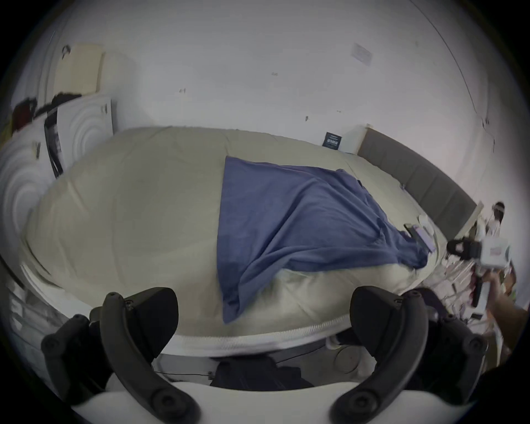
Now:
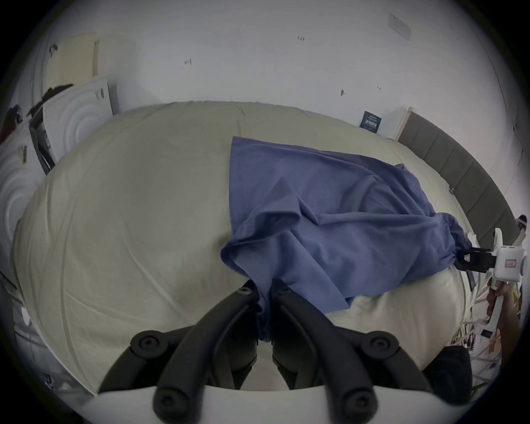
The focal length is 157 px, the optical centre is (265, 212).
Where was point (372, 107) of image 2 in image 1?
[333, 128]
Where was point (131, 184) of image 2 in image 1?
[163, 180]
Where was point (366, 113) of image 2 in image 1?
[328, 133]
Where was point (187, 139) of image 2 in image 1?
[194, 156]
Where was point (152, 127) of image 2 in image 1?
[162, 146]
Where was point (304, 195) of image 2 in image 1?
[267, 187]
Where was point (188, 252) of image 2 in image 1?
[209, 208]
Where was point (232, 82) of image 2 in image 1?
[217, 111]
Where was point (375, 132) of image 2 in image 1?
[336, 148]
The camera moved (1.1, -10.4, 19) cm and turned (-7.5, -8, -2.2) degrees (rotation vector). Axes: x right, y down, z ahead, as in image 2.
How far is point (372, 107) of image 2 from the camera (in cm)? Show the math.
Same point in image 1: (333, 128)
Lens distortion: too large to triangulate
Depth by eye ~ 78.8 cm
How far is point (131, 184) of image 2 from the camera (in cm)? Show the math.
Same point in image 1: (163, 180)
Lens distortion: too large to triangulate
Depth by eye ~ 21.1 cm
